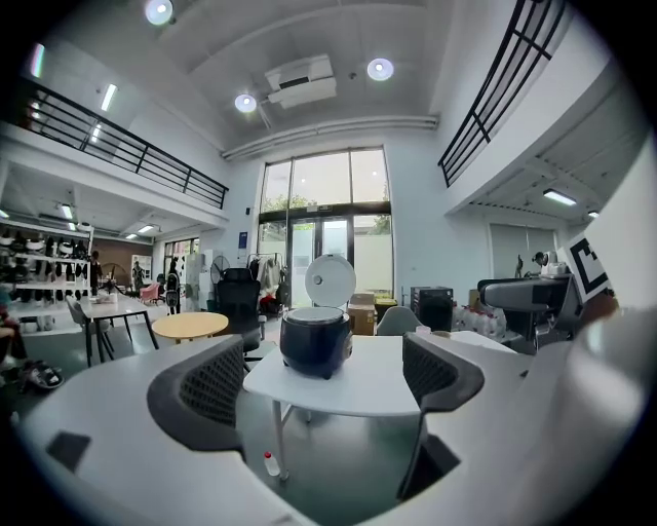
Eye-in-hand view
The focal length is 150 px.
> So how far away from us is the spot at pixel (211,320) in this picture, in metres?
1.184 m.
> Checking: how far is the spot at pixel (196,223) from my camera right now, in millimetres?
4175 mm.
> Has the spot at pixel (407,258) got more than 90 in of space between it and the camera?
Yes.
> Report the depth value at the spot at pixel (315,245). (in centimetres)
429.8 cm.
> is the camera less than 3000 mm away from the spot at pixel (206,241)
No.
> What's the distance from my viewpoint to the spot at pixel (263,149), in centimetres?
439.6 cm.
